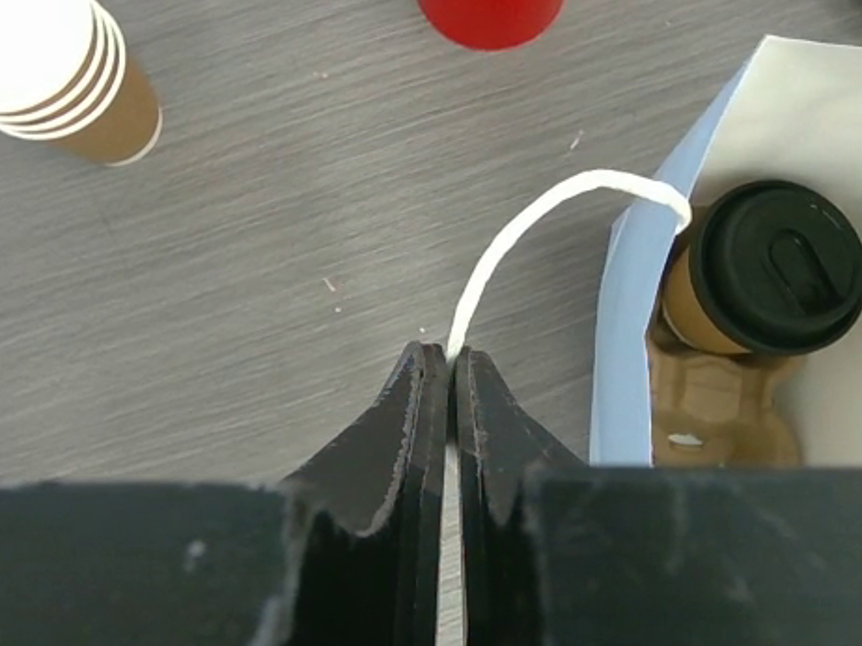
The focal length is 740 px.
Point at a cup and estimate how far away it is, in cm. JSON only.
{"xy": [767, 279], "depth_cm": 34.5}
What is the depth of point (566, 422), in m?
0.460
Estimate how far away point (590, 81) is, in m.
0.502
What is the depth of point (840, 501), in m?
0.034
